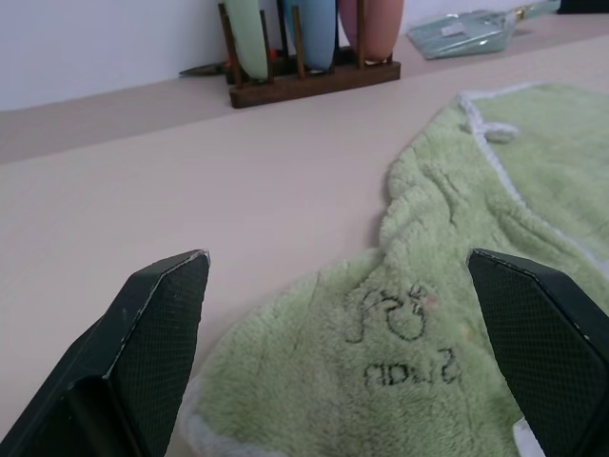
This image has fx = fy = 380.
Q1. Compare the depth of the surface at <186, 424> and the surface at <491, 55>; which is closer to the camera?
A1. the surface at <186, 424>

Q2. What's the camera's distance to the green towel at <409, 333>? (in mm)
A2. roughly 156 mm

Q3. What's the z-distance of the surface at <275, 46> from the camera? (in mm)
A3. roughly 510 mm

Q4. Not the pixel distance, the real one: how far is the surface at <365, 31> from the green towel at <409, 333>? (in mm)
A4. roughly 395 mm

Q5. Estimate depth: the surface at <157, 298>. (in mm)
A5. roughly 71 mm

